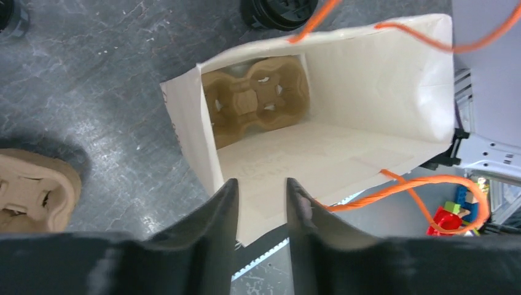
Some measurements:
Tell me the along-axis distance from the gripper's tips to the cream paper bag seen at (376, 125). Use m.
0.14m.
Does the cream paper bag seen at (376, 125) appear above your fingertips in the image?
Yes.
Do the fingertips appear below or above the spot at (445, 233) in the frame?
Above.
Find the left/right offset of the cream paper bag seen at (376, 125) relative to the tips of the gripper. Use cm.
Right: 14cm.
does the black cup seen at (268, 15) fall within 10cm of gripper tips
No.
